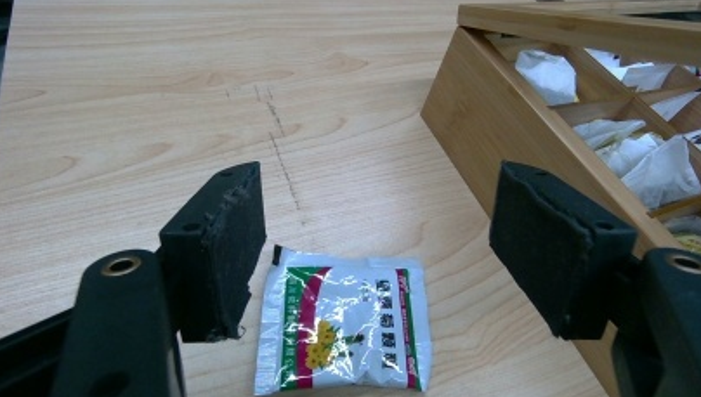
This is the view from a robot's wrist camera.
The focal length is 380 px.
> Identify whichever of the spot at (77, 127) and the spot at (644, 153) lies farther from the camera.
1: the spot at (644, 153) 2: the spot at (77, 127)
2
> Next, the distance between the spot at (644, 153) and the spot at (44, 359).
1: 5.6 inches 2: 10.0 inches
2
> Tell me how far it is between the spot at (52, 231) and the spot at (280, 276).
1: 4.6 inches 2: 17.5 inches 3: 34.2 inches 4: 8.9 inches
1
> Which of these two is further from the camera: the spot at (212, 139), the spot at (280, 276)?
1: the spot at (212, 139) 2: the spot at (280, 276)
1
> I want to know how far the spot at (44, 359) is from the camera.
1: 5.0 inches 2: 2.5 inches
2
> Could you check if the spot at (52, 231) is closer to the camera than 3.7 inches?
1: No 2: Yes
1
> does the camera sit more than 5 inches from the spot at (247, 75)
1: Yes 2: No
1
